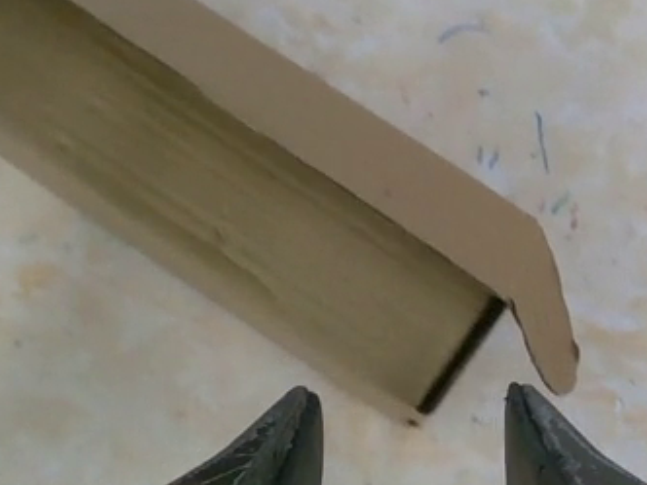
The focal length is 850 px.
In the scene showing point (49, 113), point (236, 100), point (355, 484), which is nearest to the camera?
point (236, 100)

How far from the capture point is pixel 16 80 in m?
0.219

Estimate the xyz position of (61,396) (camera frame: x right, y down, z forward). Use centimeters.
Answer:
(-8.5, 5.1, 28.8)

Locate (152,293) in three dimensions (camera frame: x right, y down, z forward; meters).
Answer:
(-0.057, 0.018, 0.298)

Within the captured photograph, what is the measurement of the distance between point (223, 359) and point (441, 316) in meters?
0.112

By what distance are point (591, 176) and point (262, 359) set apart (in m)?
0.141

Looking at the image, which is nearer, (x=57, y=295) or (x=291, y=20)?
(x=57, y=295)

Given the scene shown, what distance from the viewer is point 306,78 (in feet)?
0.682

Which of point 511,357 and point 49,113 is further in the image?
point 511,357

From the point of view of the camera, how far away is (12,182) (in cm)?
31.0

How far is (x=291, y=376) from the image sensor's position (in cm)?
29.0

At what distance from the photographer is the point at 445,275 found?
19.9 centimetres

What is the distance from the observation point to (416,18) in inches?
13.10

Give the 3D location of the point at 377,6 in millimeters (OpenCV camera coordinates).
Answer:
(22, -92, 334)

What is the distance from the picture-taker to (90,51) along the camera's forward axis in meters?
0.214

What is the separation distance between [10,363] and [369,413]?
0.392ft

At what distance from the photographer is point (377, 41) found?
32.9 cm

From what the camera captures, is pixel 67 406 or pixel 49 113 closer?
pixel 49 113

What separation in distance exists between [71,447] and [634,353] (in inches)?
7.69

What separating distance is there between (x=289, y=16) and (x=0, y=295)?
0.145 meters

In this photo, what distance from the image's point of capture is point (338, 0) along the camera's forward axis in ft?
1.098

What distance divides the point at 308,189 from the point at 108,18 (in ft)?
0.189

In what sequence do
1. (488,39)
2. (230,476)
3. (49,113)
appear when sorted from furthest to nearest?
(488,39), (49,113), (230,476)
